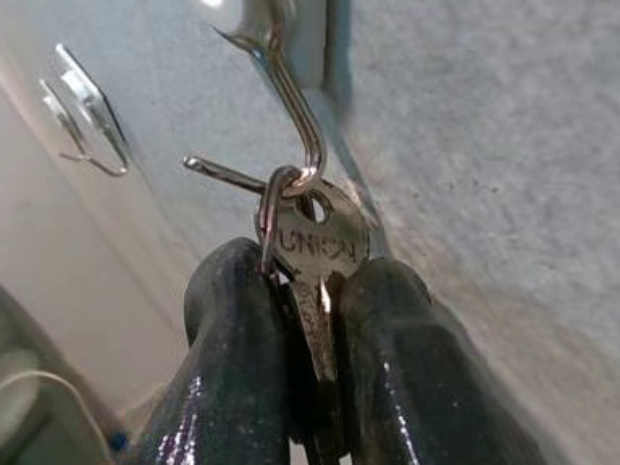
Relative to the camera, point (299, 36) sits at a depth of 0.09 m.
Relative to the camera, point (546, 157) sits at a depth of 0.07 m.
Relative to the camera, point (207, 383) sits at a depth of 0.07 m.
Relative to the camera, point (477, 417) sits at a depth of 0.07 m.
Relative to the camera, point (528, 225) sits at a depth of 0.08 m.
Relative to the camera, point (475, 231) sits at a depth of 0.09 m.
